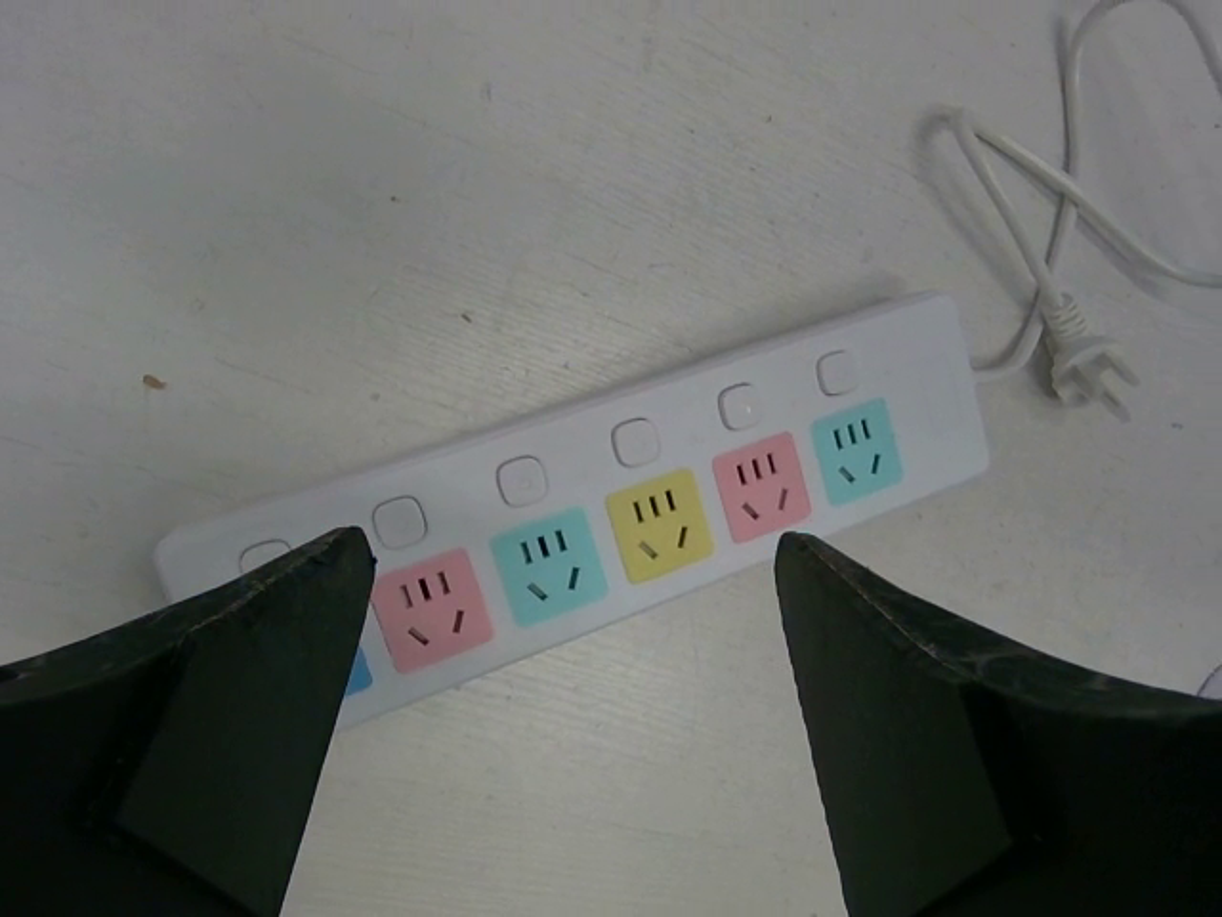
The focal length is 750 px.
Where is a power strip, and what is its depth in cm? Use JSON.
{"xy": [531, 533], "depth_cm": 25.3}
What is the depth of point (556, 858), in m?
0.296
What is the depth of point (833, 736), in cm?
11.6
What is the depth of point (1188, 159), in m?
0.360
